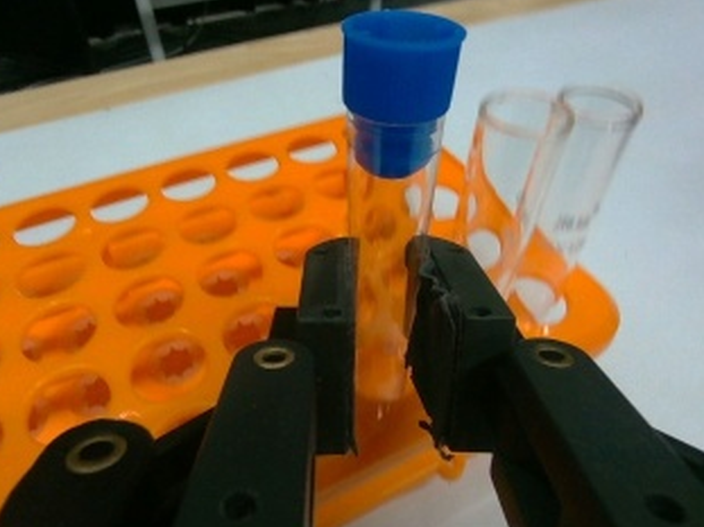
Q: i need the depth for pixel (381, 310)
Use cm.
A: 8.0cm
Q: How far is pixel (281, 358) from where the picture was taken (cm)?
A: 7.2cm
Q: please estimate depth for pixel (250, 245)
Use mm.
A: 143mm
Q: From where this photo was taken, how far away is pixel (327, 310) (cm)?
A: 7.8cm
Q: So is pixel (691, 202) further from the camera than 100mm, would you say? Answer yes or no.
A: yes
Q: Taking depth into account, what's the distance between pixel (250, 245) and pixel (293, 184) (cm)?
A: 3.0cm
